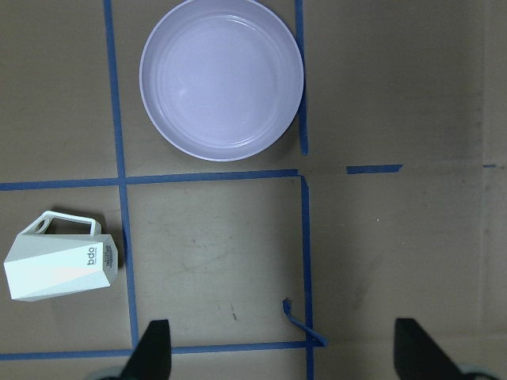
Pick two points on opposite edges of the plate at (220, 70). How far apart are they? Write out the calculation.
Actual span: about 20.0 cm
Edges: (139, 80), (303, 80)
Span in the image = 303 - 139 = 164 px
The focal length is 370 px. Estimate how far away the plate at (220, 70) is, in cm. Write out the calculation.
Distance from the camera = focal length * actual span / span in the image = 370 * 20.0 / 164 = 45.1 cm
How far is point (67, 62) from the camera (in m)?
0.465
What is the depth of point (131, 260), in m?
0.494
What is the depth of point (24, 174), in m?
0.480
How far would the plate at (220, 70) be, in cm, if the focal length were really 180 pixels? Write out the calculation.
Distance from the camera = focal length * actual span / span in the image = 180 * 20.0 / 164 = 22.0 cm
